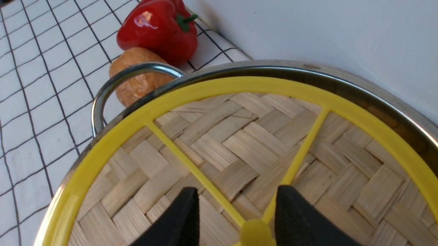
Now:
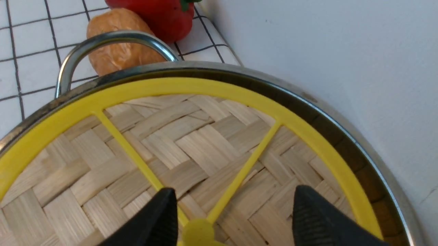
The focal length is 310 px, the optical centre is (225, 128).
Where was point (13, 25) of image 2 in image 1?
[58, 92]
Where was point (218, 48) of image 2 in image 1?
[227, 52]
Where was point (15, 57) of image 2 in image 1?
[66, 117]
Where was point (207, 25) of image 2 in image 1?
[213, 36]
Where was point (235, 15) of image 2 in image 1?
[231, 18]
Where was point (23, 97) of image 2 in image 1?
[78, 147]
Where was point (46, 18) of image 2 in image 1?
[81, 77]
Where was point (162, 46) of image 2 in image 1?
[170, 69]
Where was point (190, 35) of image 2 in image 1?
[199, 50]
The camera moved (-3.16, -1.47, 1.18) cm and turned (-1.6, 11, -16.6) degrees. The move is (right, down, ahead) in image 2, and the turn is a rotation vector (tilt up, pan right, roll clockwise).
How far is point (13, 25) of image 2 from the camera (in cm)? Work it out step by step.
Match in image 1: (58, 92)
Lens distortion: small
Corrected for the turn = (58, 92) rotated by (1.6, -11, 16.6) degrees = (-7, 16)
Parallax in x = -7 - 13 = -20 px
Pixels from centre = -7 - 225 = -232 px
Depth = (focal length * move right - pixels from centre * move ahead) / parallax = (310 * (-3.16) - (-232) * 1.18) / (-20) = (-979.6 - (-273.76)) / (-20) = -705.84 / (-20) = 35.3 cm
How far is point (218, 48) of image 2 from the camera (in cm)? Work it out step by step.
Match in image 1: (227, 52)
Lens distortion: small
Corrected for the turn = (227, 52) rotated by (1.6, -11, 16.6) degrees = (191, 37)
Parallax in x = 191 - 218 = -27 px
Pixels from centre = 191 - 225 = -34 px
Depth = (focal length * move right - pixels from centre * move ahead) / parallax = (310 * (-3.16) - (-34) * 1.18) / (-27) = (-979.6 - (-40.12)) / (-27) = -939.48 / (-27) = 34.8 cm
